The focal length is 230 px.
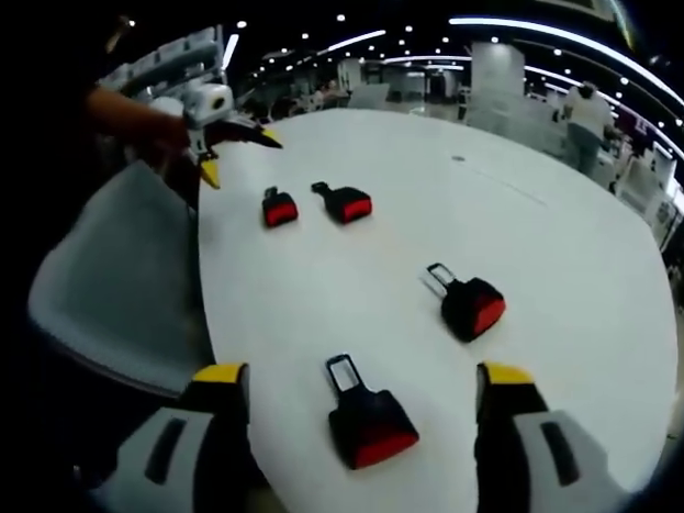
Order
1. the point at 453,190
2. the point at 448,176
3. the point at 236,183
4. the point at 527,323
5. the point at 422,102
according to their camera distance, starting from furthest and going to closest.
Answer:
1. the point at 422,102
2. the point at 236,183
3. the point at 448,176
4. the point at 453,190
5. the point at 527,323

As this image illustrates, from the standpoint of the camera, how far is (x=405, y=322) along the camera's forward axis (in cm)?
20.0

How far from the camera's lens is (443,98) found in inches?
169.29

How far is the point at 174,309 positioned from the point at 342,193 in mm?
277

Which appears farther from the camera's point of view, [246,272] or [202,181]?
[202,181]

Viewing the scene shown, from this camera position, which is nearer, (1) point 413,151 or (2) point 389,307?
(2) point 389,307

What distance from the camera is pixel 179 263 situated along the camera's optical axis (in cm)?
29.8

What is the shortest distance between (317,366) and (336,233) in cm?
18.2

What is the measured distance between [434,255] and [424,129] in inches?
31.39

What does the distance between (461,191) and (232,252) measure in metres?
0.402

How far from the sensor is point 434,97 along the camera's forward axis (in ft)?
14.569

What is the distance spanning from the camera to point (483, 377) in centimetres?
8.1

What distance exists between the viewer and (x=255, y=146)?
859 mm

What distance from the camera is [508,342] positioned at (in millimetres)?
164

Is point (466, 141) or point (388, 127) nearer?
point (466, 141)

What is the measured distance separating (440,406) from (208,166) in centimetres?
40.9

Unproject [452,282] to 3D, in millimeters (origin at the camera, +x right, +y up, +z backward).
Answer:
(104, -24, -199)

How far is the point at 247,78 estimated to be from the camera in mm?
4208

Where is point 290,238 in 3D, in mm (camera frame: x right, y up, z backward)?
(-71, 24, -314)

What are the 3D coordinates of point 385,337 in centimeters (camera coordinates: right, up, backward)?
(3.8, -7.1, -19.1)

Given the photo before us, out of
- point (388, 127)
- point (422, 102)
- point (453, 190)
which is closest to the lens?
point (453, 190)

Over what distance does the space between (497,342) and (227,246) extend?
361 mm

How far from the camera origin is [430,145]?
1.981ft
